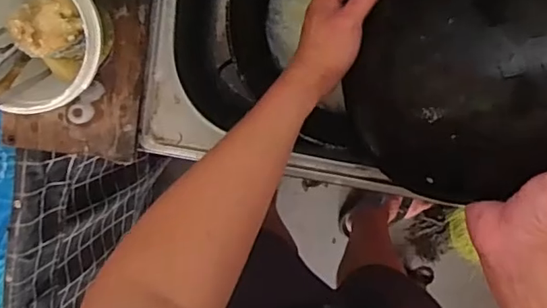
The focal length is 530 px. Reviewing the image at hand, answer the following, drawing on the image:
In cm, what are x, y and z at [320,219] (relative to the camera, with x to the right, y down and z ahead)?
(12.2, 16.8, 144.2)

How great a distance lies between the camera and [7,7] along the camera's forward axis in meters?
0.521

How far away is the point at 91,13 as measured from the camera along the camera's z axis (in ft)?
1.498

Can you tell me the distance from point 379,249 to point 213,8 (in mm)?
723

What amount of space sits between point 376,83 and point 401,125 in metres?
0.047

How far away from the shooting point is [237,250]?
0.429 meters

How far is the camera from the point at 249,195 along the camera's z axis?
1.413 ft

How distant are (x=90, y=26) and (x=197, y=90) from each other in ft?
0.668

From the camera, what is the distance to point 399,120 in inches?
19.02

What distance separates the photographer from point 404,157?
0.492 meters

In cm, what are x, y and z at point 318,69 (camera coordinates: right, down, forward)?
(4.0, -7.7, 48.3)

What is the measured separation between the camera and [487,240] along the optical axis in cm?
41.6

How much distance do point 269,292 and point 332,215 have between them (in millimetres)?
446

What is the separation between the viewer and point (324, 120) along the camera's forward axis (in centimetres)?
69.9

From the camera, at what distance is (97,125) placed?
1.973 ft

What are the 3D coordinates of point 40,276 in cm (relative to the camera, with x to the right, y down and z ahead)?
(-30.8, 15.9, 71.7)

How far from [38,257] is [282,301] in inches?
19.78

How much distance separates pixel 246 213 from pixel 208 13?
0.362m
